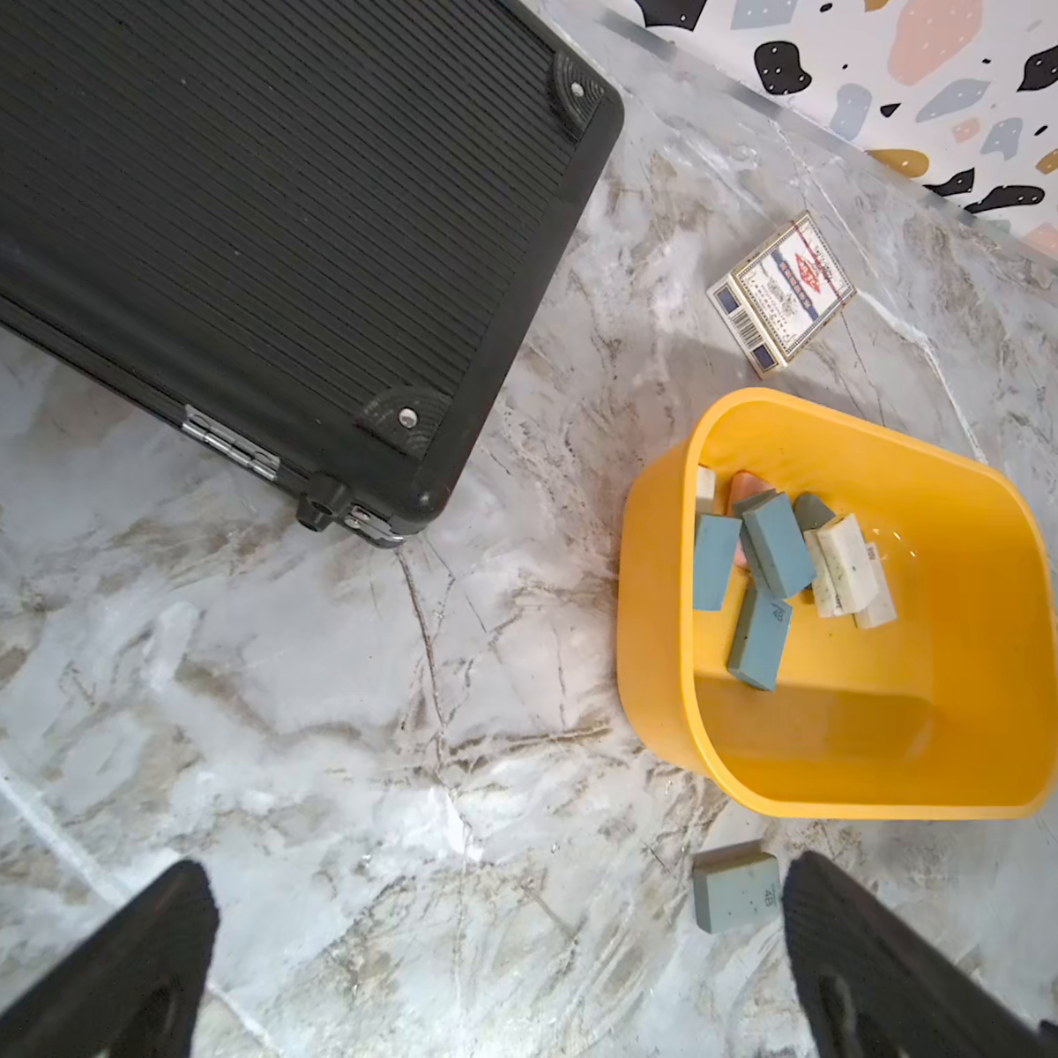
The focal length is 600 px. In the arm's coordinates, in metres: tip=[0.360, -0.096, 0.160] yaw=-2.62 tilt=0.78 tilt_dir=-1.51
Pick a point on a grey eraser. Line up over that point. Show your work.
Grey eraser: at (734, 887)
Where the gripper would land: (345, 770)
Gap right in the image ≈ 0.178 m
Gap up in the image ≈ -0.057 m
Image right, in the arm's axes = (cos(yaw), sin(yaw)) = (cos(-2.62), sin(-2.62)) = (-0.867, -0.498)
Image up, in the arm's axes = (-sin(yaw), cos(yaw)) = (0.498, -0.867)
Move = gap right * image right + gap up * image up = 0.178 * (-0.867, -0.498) + (-0.057) * (0.498, -0.867) = (-0.183, -0.039) m
Target = tip + move = (0.360, -0.096) + (-0.183, -0.039) = (0.177, -0.135) m
Distance to move = sqrt((-0.183)^2 + (-0.039)^2) = 0.187 m
Already lined up (within 0.02 m)? 0.187 >= 0.02, so no
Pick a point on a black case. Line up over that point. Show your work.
Black case: at (264, 204)
Where the gripper would land: (345, 770)
Gap right in the image ≈ -0.045 m
Gap up in the image ≈ 0.169 m
Image right, in the arm's axes = (cos(yaw), sin(yaw)) = (cos(-2.62), sin(-2.62)) = (-0.867, -0.498)
Image up, in the arm's axes = (-sin(yaw), cos(yaw)) = (0.498, -0.867)
Move = gap right * image right + gap up * image up = -0.045 * (-0.867, -0.498) + 0.169 * (0.498, -0.867) = (0.123, -0.124) m
Target = tip + move = (0.360, -0.096) + (0.123, -0.124) = (0.483, -0.220) m
Distance to move = sqrt(0.123^2 + (-0.124)^2) = 0.175 m
Already lined up (within 0.02 m)? 0.175 >= 0.02, so no
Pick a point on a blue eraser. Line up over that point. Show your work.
Blue eraser: at (717, 531)
Where the gripper would land: (345, 770)
Gap right in the image ≈ 0.161 m
Gap up in the image ≈ 0.095 m
Image right, in the arm's axes = (cos(yaw), sin(yaw)) = (cos(-2.62), sin(-2.62)) = (-0.867, -0.498)
Image up, in the arm's axes = (-sin(yaw), cos(yaw)) = (0.498, -0.867)
Move = gap right * image right + gap up * image up = 0.161 * (-0.867, -0.498) + 0.095 * (0.498, -0.867) = (-0.092, -0.163) m
Target = tip + move = (0.360, -0.096) + (-0.092, -0.163) = (0.268, -0.259) m
Distance to move = sqrt((-0.092)^2 + (-0.163)^2) = 0.187 m
Already lined up (within 0.02 m)? 0.187 >= 0.02, so no
